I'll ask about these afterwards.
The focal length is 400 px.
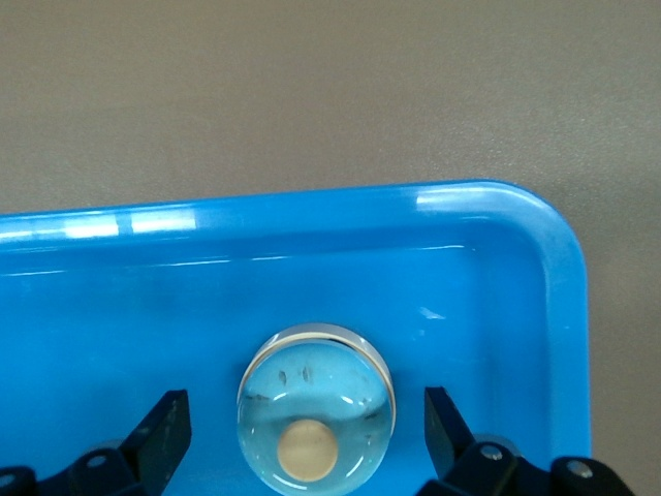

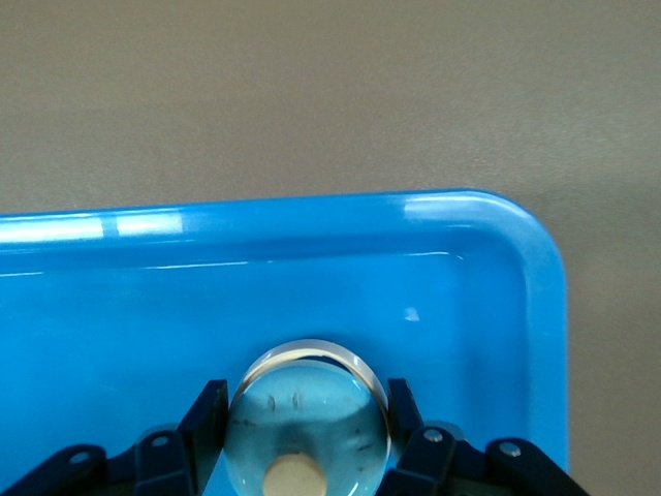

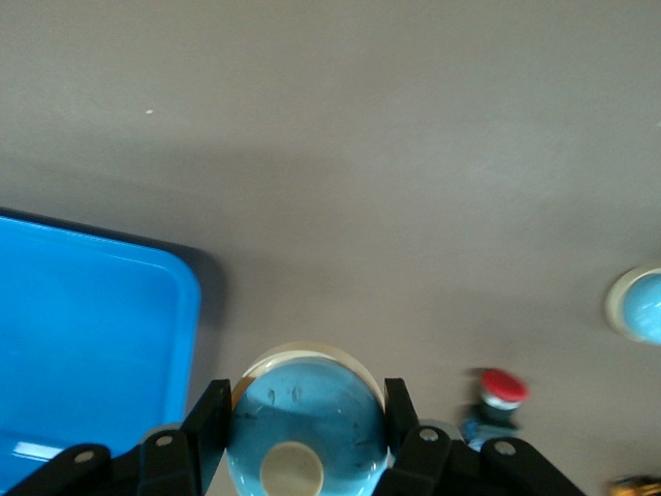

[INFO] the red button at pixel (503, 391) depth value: 33 cm.
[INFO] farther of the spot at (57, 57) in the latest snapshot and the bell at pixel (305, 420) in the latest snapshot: The spot at (57, 57) in the latest snapshot.
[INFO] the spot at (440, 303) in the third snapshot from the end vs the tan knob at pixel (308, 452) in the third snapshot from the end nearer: The tan knob at pixel (308, 452) in the third snapshot from the end.
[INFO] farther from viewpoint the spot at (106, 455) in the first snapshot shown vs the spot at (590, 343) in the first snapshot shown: The spot at (590, 343) in the first snapshot shown.
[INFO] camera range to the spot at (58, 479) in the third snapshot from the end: 10 cm.
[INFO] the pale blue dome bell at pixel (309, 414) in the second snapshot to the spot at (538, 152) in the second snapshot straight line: 14 cm.
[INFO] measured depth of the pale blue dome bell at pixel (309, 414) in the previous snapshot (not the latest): 13 cm.
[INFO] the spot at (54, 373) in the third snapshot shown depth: 36 cm.
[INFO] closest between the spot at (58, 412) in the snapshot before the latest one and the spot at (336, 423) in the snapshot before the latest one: The spot at (336, 423) in the snapshot before the latest one.
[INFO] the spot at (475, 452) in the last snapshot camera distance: 11 cm.
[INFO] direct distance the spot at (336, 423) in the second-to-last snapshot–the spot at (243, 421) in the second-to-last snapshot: 3 cm.
